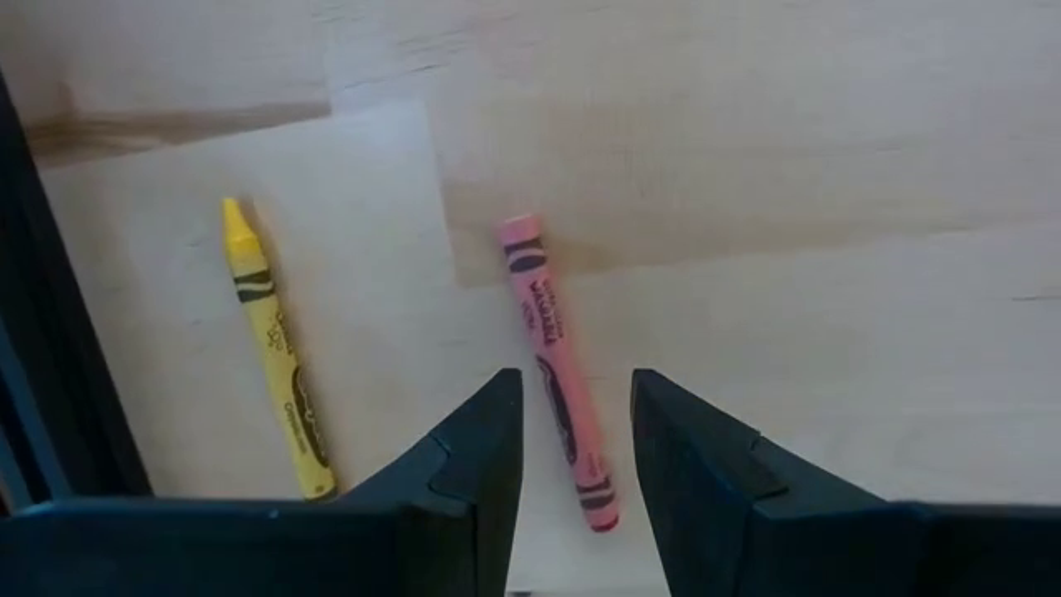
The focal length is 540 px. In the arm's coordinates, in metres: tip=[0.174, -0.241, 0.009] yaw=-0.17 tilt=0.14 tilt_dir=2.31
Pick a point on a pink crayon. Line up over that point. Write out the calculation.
Pink crayon: at (556, 390)
Spot straight below the gripper: (586, 356)
Gap right in the image ≈ -0.007 m
Gap up in the image ≈ -0.007 m
Image right, in the arm's axes = (cos(yaw), sin(yaw)) = (cos(-0.17), sin(-0.17)) = (0.986, -0.169)
Image up, in the arm's axes = (-sin(yaw), cos(yaw)) = (0.169, 0.986)
Move = gap right × image right + gap up × image up = -0.007 × (0.986, -0.169) + (-0.007) × (0.169, 0.986) = (-0.008, -0.006) m
Target = tip + move = (0.174, -0.241) + (-0.008, -0.006) = (0.166, -0.247) m
Length of the move = √((-0.008)² + (-0.006)²) = 0.010 m
Lined up already (within 0.02 m)? 0.010 < 0.02, so yes
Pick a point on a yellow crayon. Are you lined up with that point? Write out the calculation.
Yellow crayon: at (272, 347)
Spot straight below the gripper: (586, 356)
Gap right in the image ≈ -0.083 m
Gap up in the image ≈ -0.001 m
Image right, in the arm's axes = (cos(yaw), sin(yaw)) = (cos(-0.17), sin(-0.17)) = (0.986, -0.169)
Image up, in the arm's axes = (-sin(yaw), cos(yaw)) = (0.169, 0.986)
Move = gap right × image right + gap up × image up = -0.083 × (0.986, -0.169) + (-0.001) × (0.169, 0.986) = (-0.082, 0.013) m
Target = tip + move = (0.174, -0.241) + (-0.082, 0.013) = (0.092, -0.228) m
Length of the move = √((-0.082)² + 0.013²) = 0.083 m
Lined up (within 0.02 m)? 0.083 ≥ 0.02, so no
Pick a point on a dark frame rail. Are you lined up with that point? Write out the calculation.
Dark frame rail: at (40, 315)
Spot straight below the gripper: (586, 356)
Gap right in the image ≈ -0.147 m
Gap up in the image ≈ 0.006 m
Image right, in the arm's axes = (cos(yaw), sin(yaw)) = (cos(-0.17), sin(-0.17)) = (0.986, -0.169)
Image up, in the arm's axes = (-sin(yaw), cos(yaw)) = (0.169, 0.986)
Move = gap right × image right + gap up × image up = -0.147 × (0.986, -0.169) + 0.006 × (0.169, 0.986) = (-0.144, 0.031) m
Target = tip + move = (0.174, -0.241) + (-0.144, 0.031) = (0.030, -0.210) m
Length of the move = √((-0.144)² + 0.031²) = 0.147 m
Lined up (within 0.02 m)? 0.147 ≥ 0.02, so no
